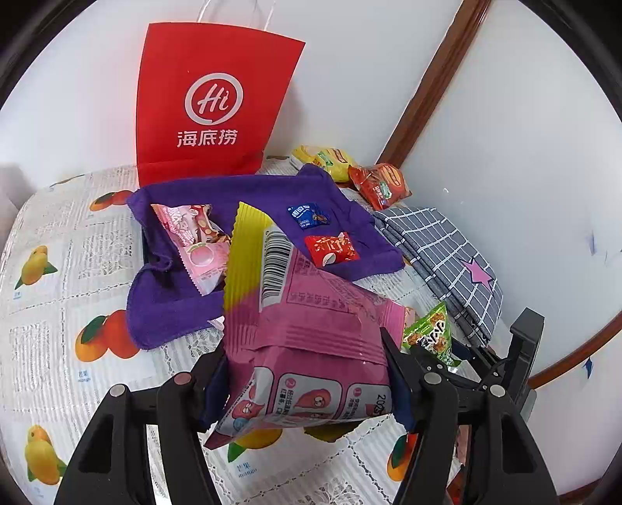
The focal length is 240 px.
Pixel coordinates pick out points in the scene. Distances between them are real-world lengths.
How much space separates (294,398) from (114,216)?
34.9 centimetres

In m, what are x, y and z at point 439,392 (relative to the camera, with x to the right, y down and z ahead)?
(0.044, 0.041, 0.064)

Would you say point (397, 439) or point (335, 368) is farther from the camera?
point (397, 439)

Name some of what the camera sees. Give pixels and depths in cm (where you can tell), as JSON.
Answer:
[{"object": "small red candy", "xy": [330, 248], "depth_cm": 31.8}, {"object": "purple towel", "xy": [241, 194], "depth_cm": 35.1}, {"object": "pink peach-print packet", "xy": [198, 240], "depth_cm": 23.5}, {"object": "table", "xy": [62, 280]}, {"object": "small blue candy", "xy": [308, 215], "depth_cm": 36.0}]

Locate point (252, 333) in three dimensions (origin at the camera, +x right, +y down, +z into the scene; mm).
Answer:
(-22, 25, 89)

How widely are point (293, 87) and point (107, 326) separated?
52.0cm

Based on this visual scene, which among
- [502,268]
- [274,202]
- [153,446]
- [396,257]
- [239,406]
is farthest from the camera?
[502,268]

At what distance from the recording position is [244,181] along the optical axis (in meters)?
0.349

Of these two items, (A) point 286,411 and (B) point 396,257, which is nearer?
(A) point 286,411

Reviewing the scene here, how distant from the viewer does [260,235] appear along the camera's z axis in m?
0.099

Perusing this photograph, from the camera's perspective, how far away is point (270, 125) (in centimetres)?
33.6

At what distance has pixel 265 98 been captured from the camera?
0.287 meters

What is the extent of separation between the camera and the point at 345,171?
50.0 centimetres

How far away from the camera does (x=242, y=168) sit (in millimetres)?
384

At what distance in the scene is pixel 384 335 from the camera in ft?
0.333

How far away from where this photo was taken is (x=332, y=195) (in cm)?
41.5

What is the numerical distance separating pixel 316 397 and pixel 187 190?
327 mm

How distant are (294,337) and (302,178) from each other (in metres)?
0.376
